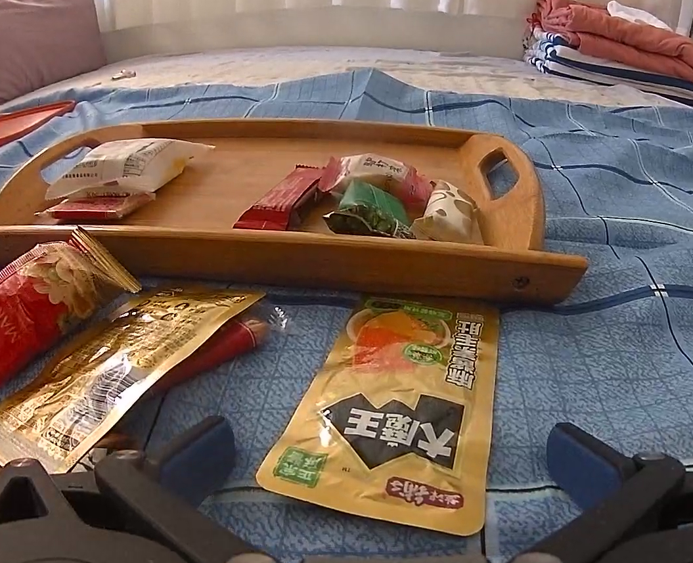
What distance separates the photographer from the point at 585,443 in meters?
0.10

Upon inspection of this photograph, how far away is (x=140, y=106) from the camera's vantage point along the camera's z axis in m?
0.62

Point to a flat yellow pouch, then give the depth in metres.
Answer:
(396,402), 0.158 metres

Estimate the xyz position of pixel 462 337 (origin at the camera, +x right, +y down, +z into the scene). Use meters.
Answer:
(0.048, 0.023, 0.199)

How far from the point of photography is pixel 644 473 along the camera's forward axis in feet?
0.23

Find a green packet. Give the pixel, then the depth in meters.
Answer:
(370, 211), 0.241 meters

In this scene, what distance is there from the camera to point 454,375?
174 millimetres

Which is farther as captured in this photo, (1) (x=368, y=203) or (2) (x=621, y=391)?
(1) (x=368, y=203)

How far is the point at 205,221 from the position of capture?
0.908 ft

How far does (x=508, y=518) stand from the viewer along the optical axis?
0.393ft

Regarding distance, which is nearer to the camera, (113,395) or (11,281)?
(113,395)

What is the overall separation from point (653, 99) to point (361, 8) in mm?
962

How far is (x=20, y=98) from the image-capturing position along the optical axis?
113.8cm

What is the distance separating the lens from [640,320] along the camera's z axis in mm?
199

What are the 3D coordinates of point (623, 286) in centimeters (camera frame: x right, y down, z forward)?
(13.9, 0.1, 21.9)

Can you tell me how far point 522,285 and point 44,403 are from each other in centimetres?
20.5

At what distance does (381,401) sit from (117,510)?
0.10 m

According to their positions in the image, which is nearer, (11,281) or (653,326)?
(11,281)

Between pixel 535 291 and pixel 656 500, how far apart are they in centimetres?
16.3
